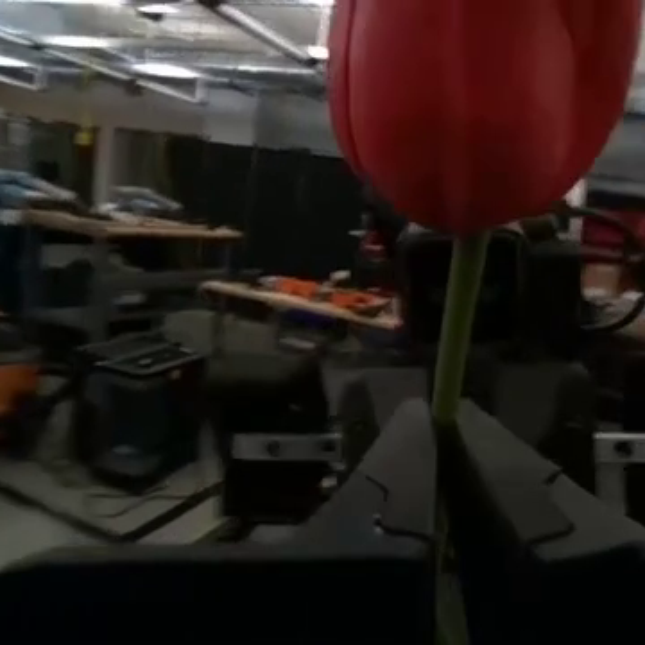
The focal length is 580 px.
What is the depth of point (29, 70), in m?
4.787
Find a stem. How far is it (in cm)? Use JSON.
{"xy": [468, 262], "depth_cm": 9.2}
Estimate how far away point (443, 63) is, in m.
0.075
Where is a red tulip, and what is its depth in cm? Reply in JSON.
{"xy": [479, 83], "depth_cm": 7.5}
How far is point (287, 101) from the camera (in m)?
4.774
